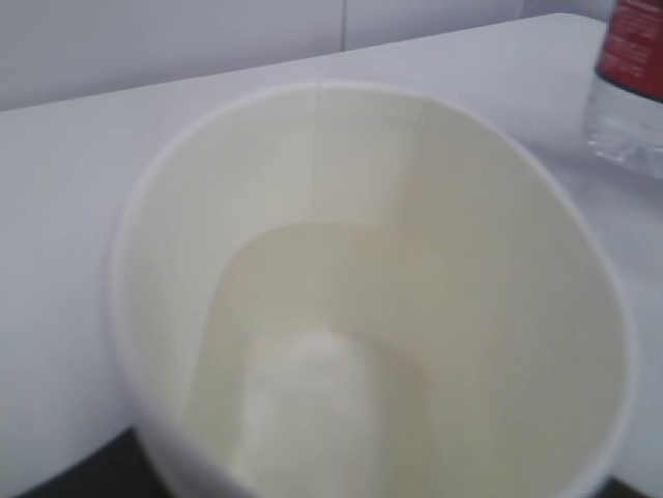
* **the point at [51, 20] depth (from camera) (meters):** 0.306
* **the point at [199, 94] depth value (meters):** 0.343
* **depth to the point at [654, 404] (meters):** 0.178
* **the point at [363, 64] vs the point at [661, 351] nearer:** point at [661, 351]
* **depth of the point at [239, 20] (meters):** 0.391
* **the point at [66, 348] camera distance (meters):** 0.170
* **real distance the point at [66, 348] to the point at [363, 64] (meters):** 0.335
